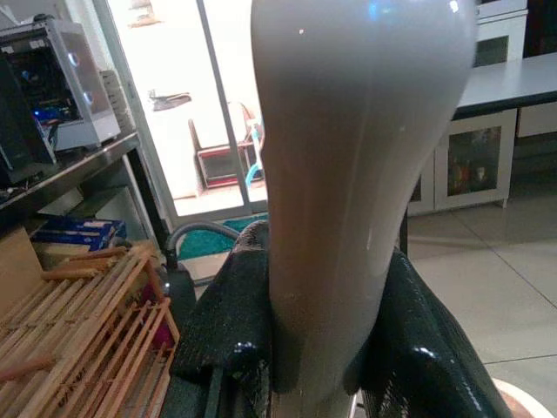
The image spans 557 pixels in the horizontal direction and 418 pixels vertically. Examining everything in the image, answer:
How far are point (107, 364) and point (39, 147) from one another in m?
0.656

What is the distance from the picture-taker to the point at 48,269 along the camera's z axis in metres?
1.042

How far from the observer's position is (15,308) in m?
0.888

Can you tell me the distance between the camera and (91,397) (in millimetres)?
807

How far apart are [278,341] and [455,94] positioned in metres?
0.052

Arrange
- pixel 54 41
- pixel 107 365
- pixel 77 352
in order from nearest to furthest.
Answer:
1. pixel 77 352
2. pixel 107 365
3. pixel 54 41

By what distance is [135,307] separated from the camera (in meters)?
1.055

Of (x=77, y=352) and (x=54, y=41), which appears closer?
(x=77, y=352)

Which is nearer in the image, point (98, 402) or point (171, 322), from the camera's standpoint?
point (98, 402)

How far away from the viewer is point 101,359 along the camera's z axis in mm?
893

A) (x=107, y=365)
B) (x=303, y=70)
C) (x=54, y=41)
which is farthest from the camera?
(x=54, y=41)

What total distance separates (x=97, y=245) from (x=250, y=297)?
46.99 inches

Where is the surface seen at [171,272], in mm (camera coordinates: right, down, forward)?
(-351, 204, 1145)

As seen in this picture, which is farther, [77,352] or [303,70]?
[77,352]

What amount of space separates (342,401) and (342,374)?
0.012m

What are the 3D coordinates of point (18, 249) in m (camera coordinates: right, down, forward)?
(-0.693, 0.108, 0.936)

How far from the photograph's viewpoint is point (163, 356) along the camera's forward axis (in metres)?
1.125

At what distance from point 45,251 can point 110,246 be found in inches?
6.88

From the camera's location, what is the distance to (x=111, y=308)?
821 mm

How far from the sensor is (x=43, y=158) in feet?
3.483

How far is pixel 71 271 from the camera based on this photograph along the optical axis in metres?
0.933

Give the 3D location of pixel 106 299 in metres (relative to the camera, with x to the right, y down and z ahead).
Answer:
(-0.412, 0.213, 0.838)
